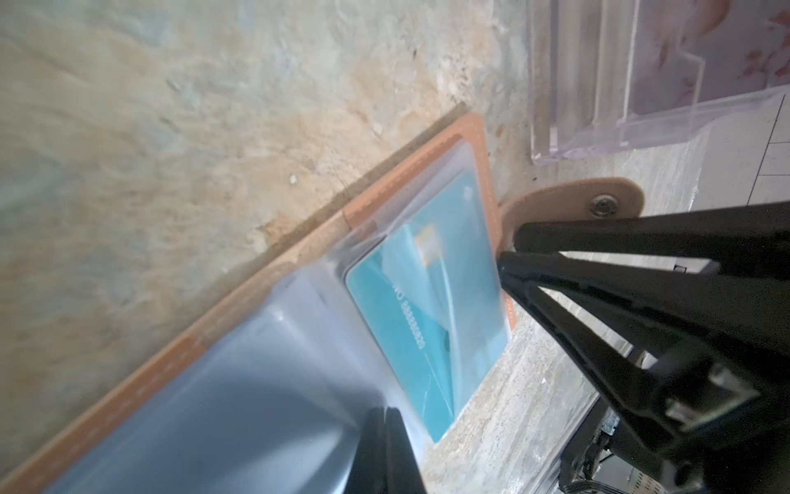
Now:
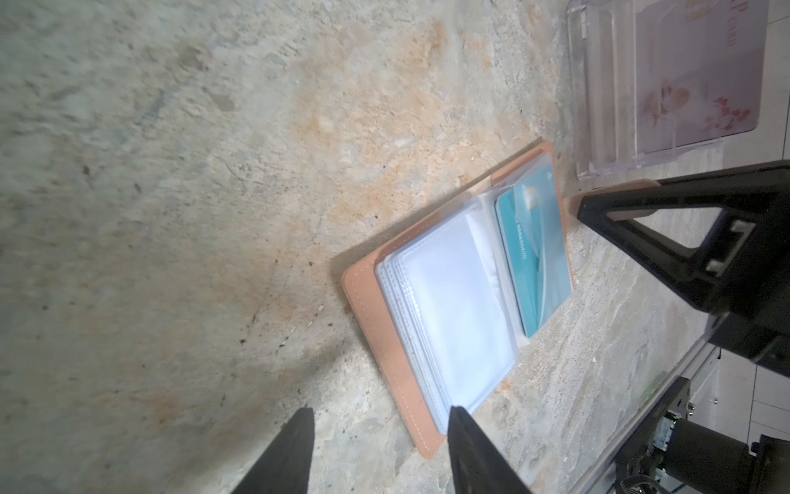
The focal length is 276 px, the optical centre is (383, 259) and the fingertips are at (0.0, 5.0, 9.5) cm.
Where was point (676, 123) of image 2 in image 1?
[700, 63]
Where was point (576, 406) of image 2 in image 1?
[518, 437]
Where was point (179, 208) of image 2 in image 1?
out of view
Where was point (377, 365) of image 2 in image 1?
out of view
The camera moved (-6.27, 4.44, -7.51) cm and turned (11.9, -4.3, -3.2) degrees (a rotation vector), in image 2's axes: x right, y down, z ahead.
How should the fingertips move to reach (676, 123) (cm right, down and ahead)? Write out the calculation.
Same point in image 1: (700, 63)
Lens distortion: small
Without the rotation = (700, 63) rotated by (-11.9, 4.3, 3.2) degrees = (720, 143)
Disparity in x = 720 - 676 = 44 px
Pixels from centre = 720 - 383 = 337 px
Depth = (focal length · move right - pixels from centre · move ahead) / disparity = (276 · (-6.27) - 337 · (-7.51)) / 44 = (-1730.52 - (-2530.87)) / 44 = 800.35 / 44 = 18.2 cm
Right of the camera ≈ 19.4 cm
Down from the camera ≈ -8.5 cm
From the fingertips = (right, down, depth) - fingertips = (19.4, -8.5, 18.2) - (0.0, 5.0, 9.5) = (19.4, -13.5, 8.7) cm
Is that point where the fingertips would close? no
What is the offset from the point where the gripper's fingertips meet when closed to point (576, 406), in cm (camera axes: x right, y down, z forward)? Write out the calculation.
Same point in image 1: (518, 437)
Lens distortion: small
Without the rotation = (518, 437) rotated by (-11.9, 4.3, 3.2) degrees = (560, 554)
Disparity in y = 554 - 406 = 148 px
Pixels from centre = 554 - 259 = 295 px
Depth = (focal length · move down - pixels from centre · move ahead) / disparity = (276 · 4.44 - 295 · (-7.51)) / 148 = (1225.44 - (-2215.45)) / 148 = 3440.89 / 148 = 23.2 cm
Right of the camera ≈ 16.4 cm
Down from the camera ≈ 11.6 cm
From the fingertips = (right, down, depth) - fingertips = (16.4, 11.6, 23.2) - (0.0, 5.0, 9.5) = (16.4, 6.6, 13.7) cm
Is that point where the fingertips would close? no
